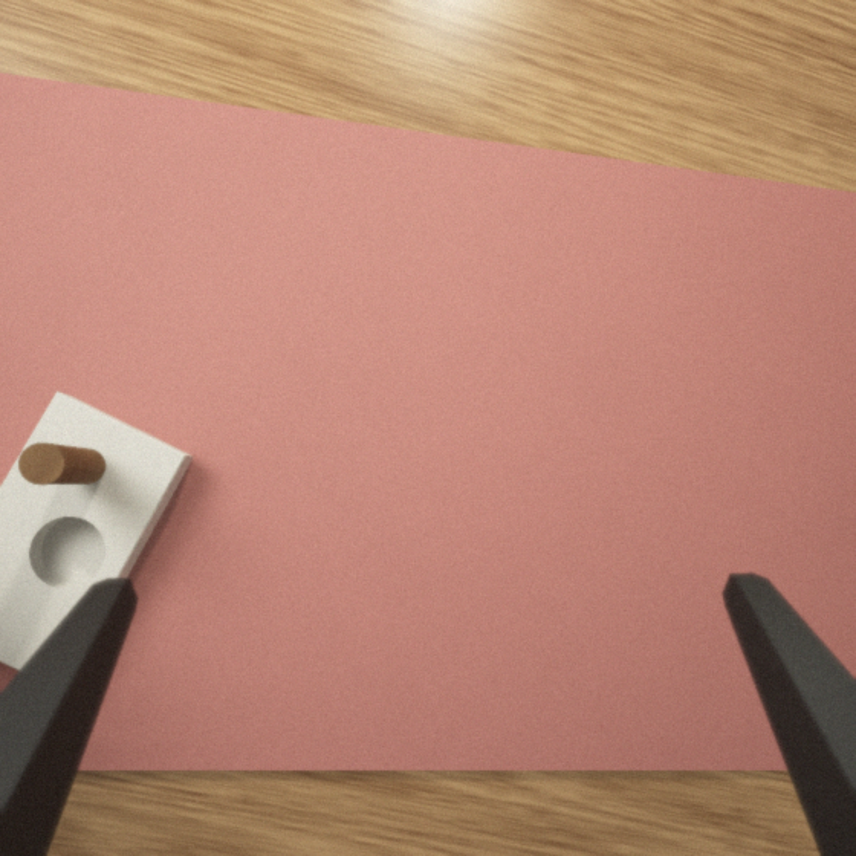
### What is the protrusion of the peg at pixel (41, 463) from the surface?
3.6 centimeters.

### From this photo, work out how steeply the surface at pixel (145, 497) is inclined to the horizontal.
0 degrees.

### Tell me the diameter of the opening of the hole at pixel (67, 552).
2.3 centimeters.

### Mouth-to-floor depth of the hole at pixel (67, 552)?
1.0 centimeters.

